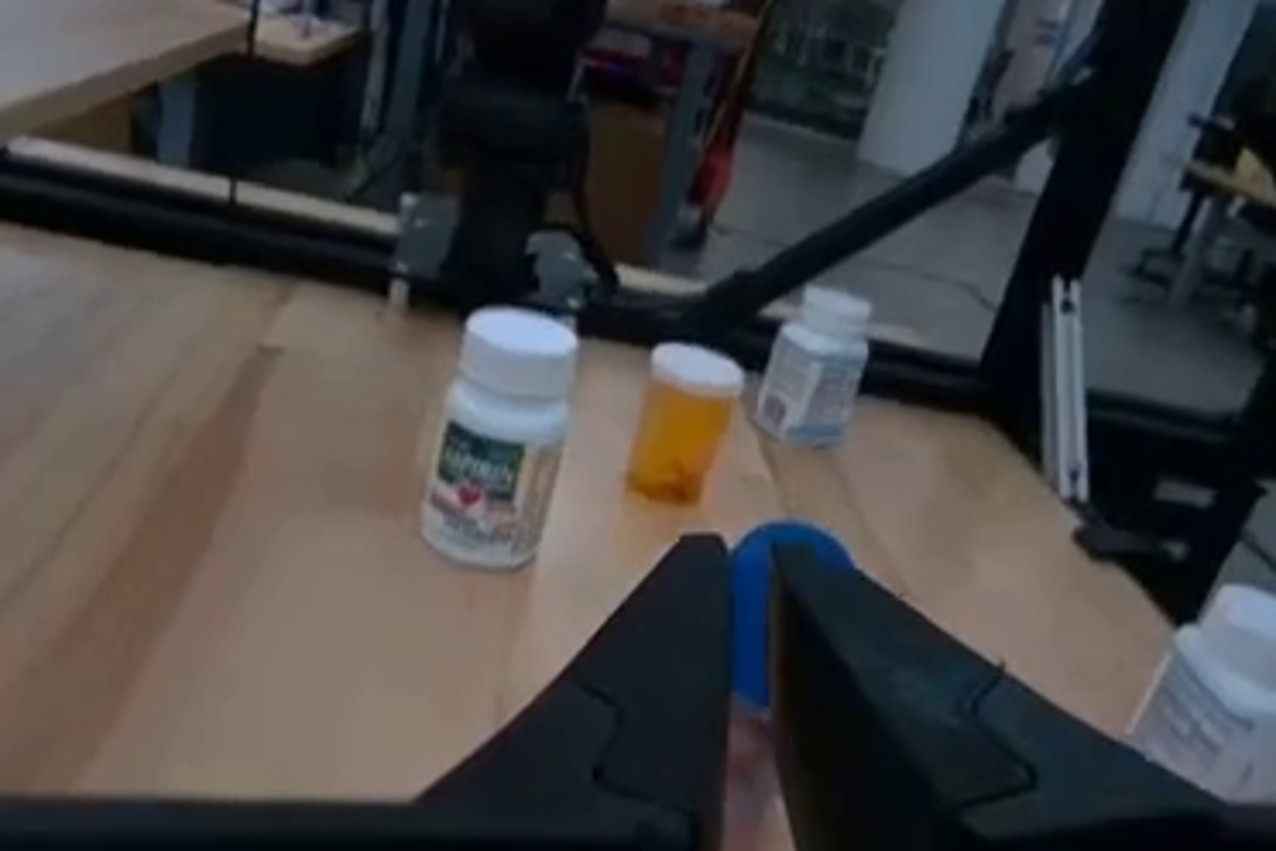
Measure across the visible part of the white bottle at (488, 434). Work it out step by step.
Real size ≈ 4.6 cm
Endpoints: (444, 424), (561, 452)
Size in pixels = √((561 - 444)² + (452 - 424)²) = 120 px
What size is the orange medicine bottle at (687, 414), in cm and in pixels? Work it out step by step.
Real size ≈ 7.4 cm
Endpoints: (669, 498), (702, 347)
Size in pixels = √((702 - 669)² + (498 - 347)²) = 155 px
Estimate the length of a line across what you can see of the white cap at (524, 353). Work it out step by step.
Real size ≈ 4.2 cm
Endpoints: (463, 343), (574, 362)
Size in pixels = √((574 - 463)² + (362 - 343)²) = 113 px
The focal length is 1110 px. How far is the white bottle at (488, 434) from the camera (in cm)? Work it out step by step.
Distance = focal length · real size / size in pixels = 1110 · 4.6 / 120 = 42.5 cm
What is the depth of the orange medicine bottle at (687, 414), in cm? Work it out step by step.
Distance = focal length · real size / size in pixels = 1110 · 7.4 / 155 = 53.0 cm
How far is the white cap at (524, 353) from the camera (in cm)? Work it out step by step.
Distance = focal length · real size / size in pixels = 1110 · 4.2 / 113 = 41.3 cm
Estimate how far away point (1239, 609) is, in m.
0.388
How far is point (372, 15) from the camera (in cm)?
259.6
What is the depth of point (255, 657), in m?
0.359
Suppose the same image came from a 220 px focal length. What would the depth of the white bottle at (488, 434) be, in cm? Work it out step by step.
Distance = focal length · real size / size in pixels = 220 · 4.6 / 120 = 8.4 cm
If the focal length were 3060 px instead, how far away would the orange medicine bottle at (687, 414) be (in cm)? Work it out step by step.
Distance = focal length · real size / size in pixels = 3060 · 7.4 / 155 = 146.1 cm
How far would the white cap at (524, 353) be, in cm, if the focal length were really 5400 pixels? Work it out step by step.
Distance = focal length · real size / size in pixels = 5400 · 4.2 / 113 = 200.7 cm
